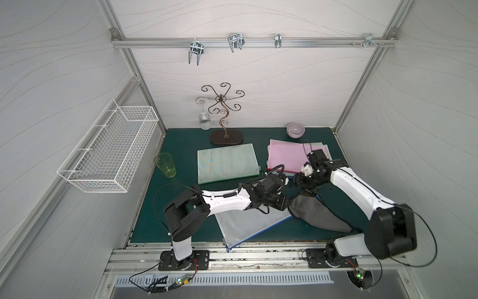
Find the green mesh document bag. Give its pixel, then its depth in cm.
(233, 162), 103.5 cm
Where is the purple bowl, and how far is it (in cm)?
(294, 130), 119.7 cm
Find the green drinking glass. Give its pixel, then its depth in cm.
(164, 161), 96.3 cm
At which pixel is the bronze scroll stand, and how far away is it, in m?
(224, 136), 1.177 m
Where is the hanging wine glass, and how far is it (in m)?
(204, 118), 0.980 m
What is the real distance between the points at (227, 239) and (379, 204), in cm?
59.8
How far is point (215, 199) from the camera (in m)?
0.513
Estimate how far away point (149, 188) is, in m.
0.980
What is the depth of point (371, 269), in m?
0.733
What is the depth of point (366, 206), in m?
0.484
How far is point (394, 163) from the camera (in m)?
0.804
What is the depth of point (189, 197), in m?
0.483
